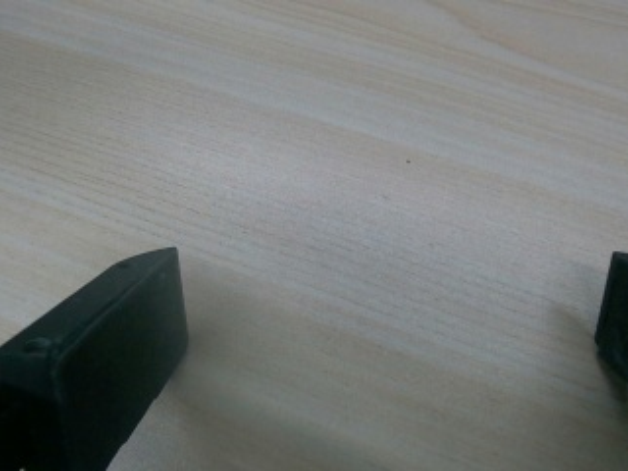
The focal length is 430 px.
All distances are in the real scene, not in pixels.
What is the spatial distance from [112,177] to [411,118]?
0.297 feet

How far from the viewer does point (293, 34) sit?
0.152 metres

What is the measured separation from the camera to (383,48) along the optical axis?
14.6cm

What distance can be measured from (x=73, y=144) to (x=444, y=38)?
12.6 centimetres

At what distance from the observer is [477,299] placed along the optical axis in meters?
0.104

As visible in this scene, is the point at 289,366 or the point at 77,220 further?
the point at 77,220

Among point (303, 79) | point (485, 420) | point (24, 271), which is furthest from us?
point (303, 79)

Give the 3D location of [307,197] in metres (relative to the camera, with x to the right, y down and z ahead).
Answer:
(-0.002, -0.011, 0.121)

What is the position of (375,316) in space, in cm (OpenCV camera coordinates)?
(1.5, 2.0, 10.4)

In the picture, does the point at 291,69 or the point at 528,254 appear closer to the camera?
the point at 528,254

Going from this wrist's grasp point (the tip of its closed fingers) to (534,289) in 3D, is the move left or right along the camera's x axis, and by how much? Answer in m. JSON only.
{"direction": "right", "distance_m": 0.038}

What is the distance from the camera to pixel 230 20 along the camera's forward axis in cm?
15.7

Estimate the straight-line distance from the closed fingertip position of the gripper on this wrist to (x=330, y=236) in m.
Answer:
0.016

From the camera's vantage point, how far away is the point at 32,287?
11.4 centimetres

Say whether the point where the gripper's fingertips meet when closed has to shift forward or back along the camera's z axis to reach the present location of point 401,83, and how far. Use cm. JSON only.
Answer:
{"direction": "forward", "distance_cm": 2.7}

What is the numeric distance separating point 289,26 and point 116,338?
0.128m

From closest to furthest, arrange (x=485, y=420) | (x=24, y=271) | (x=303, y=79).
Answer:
(x=485, y=420) < (x=24, y=271) < (x=303, y=79)

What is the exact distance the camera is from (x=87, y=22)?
0.161 meters

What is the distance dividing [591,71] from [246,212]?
0.407ft

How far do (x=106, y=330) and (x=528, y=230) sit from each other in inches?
4.00

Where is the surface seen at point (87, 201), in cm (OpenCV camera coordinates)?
(-6.3, -1.0, 12.5)

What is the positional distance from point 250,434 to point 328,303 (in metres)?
0.034

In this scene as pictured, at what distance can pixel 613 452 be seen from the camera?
8.7cm

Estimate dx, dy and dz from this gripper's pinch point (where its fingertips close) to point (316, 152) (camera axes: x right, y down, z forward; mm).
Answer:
(-17, -31, 17)

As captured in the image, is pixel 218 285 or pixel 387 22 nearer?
pixel 218 285

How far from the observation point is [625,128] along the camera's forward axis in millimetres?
125

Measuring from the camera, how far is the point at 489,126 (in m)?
0.128
